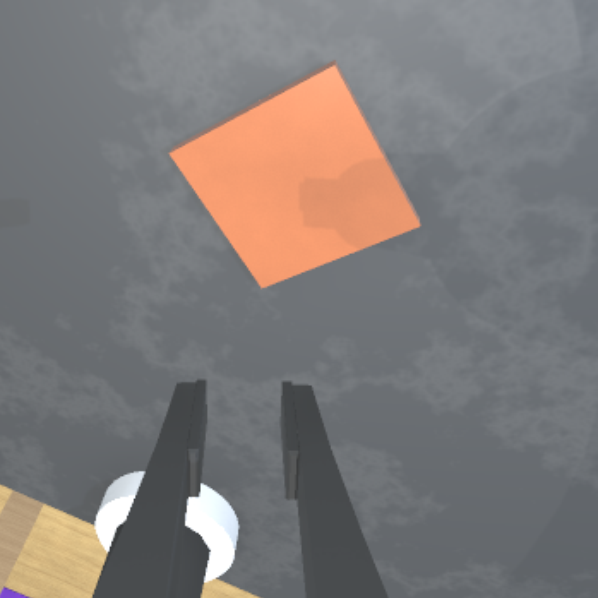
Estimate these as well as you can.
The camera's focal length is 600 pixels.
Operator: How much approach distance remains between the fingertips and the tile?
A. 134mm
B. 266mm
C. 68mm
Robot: A.
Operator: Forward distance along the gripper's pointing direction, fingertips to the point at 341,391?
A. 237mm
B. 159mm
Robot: B.
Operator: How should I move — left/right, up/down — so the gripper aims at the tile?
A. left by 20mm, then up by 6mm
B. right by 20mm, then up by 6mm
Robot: B.
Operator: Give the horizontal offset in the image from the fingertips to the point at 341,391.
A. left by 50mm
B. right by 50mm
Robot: B.
